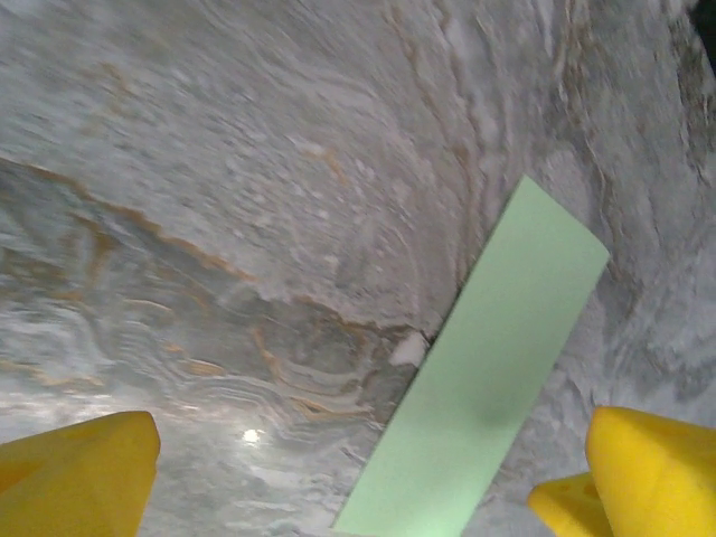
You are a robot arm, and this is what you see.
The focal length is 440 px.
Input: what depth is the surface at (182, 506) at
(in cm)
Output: Roughly 16.4 centimeters from the viewpoint.
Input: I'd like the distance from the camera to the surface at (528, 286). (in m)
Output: Approximately 0.239 meters.
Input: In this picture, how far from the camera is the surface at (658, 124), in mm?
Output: The depth is 260 millimeters.
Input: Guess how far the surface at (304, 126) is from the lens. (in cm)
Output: 14.6 centimeters or so.
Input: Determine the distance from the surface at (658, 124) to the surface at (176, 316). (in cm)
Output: Best guess: 28.4 centimeters.
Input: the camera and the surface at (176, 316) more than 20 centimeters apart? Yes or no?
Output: No
